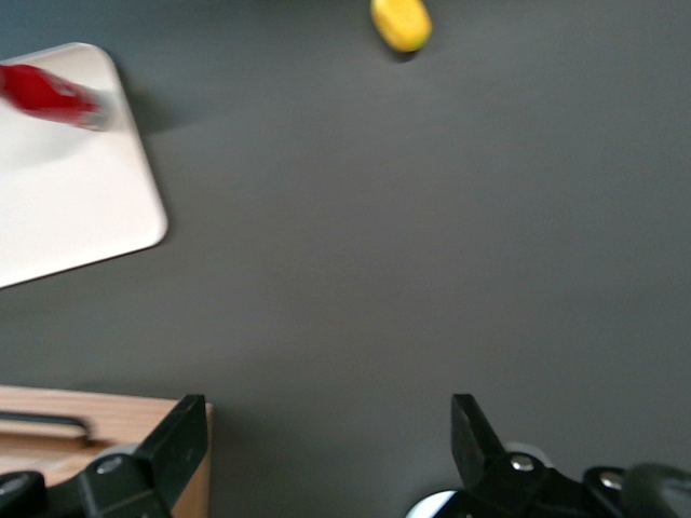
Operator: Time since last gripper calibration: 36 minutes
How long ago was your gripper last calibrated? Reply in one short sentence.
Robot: My gripper was last calibrated 36 minutes ago.
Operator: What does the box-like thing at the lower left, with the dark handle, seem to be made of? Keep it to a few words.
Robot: Light-coloured wood
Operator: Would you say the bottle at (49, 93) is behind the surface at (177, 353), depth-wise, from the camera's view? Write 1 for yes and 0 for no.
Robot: 0
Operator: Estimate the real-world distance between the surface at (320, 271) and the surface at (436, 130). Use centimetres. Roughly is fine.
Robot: about 25 centimeters
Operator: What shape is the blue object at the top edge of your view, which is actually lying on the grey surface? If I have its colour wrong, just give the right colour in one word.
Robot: Yellow
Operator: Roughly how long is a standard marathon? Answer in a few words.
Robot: About 42.2 kilometres
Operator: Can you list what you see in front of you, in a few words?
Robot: White board or tray, red cylindrical object, small yellow object, wooden box, black gripper fingers
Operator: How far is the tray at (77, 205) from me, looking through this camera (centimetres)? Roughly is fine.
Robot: about 55 centimeters
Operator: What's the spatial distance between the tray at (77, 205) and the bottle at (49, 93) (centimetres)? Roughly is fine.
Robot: about 16 centimeters
